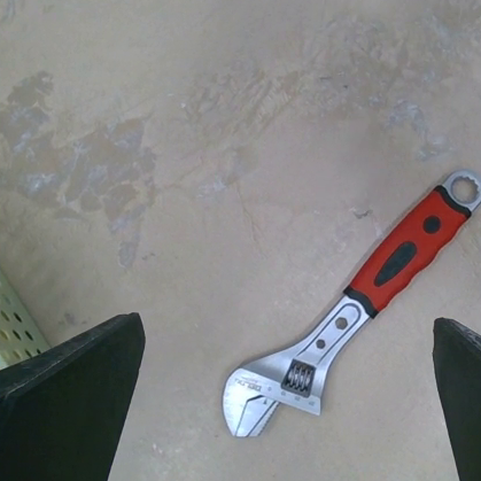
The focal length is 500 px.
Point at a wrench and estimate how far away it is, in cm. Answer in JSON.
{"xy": [357, 305], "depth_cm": 35.3}
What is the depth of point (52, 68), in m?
0.388
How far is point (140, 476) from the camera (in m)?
0.341
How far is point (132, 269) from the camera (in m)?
0.364
